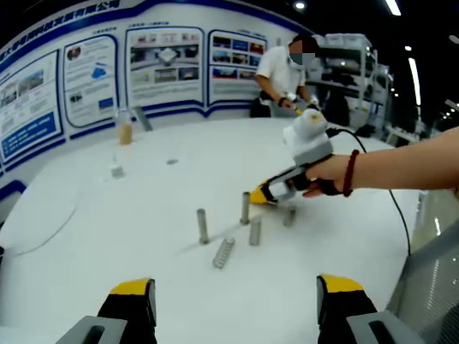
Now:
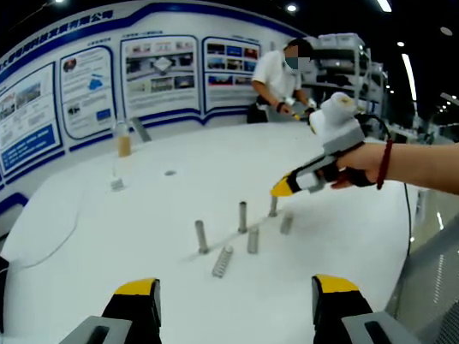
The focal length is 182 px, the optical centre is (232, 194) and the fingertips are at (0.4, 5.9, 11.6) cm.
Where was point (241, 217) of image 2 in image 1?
[243, 208]
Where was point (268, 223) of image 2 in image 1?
[271, 215]
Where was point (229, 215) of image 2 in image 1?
[232, 204]
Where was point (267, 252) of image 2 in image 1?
[269, 245]
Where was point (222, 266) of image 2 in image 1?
[223, 257]
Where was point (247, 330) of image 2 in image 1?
[247, 325]
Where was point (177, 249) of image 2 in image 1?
[176, 240]
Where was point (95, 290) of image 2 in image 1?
[91, 283]
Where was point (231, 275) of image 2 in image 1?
[232, 267]
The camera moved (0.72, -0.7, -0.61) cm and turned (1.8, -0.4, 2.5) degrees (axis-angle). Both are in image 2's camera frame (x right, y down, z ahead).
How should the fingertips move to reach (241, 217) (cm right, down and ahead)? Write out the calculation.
Same point in image 1: (243, 208)
Lens distortion: small
Corrected for the turn = (243, 208) rotated by (-1.8, 0.4, -2.5) degrees = (245, 213)
Parallax in x = 245 - 241 = 4 px, too small to triangulate
Estimated depth: about 29.4 cm
Right of the camera = (x - centre x) * depth / focal length = (241 - 232) * 29.4 / 182 = 1.5 cm
Down from the camera = (y - centre y) * depth / focal length = (217 - 194) * 29.4 / 182 = 3.7 cm
From the fingertips = (right, down, depth) - fingertips = (1.5, 3.7, 29.4) - (0.4, 5.9, 11.6) = (1.1, -2.2, 17.8) cm
Would closing now pinch that exact spot? no
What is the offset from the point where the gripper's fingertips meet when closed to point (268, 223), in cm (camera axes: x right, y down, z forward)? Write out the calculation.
Same point in image 1: (271, 215)
Lens distortion: small
Corrected for the turn = (271, 215) rotated by (-1.8, 0.4, -2.5) degrees = (273, 219)
Parallax in x = 273 - 268 = 5 px, too small to triangulate
Estimated depth: about 32.8 cm
Right of the camera: about 6.6 cm
Down from the camera: about 5.4 cm
From the fingertips = (right, down, depth) - fingertips = (6.6, 5.4, 32.8) - (0.4, 5.9, 11.6) = (6.2, -0.5, 21.2) cm
Would closing now pinch that exact spot? no
